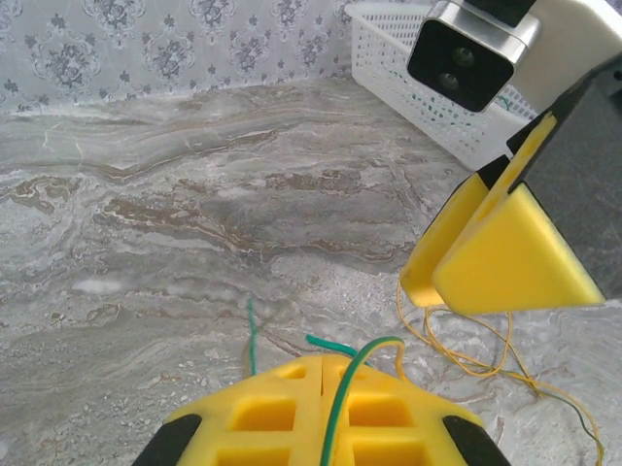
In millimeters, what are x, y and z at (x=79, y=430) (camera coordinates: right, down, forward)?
(-140, 117, 224)

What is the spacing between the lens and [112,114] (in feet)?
1.42

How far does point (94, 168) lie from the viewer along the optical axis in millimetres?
371

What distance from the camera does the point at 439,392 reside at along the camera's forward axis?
0.29 metres

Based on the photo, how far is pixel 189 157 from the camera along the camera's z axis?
41.4 cm

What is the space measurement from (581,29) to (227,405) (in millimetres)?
164

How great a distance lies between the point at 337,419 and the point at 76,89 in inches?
20.27

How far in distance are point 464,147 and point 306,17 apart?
30.0cm

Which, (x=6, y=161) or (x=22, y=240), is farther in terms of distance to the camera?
(x=6, y=161)

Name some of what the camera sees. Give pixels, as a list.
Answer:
- thin green-and-tan cable [343, 388]

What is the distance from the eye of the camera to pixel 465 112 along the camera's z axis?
481 millimetres

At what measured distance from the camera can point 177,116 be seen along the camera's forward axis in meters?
0.46

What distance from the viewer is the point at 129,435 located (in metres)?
0.23

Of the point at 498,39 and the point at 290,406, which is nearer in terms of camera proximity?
the point at 290,406

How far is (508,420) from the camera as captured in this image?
0.29 meters

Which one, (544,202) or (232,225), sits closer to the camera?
(544,202)

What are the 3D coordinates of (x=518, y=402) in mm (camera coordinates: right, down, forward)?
(163, 136, 304)

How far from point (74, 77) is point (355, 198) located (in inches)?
13.81
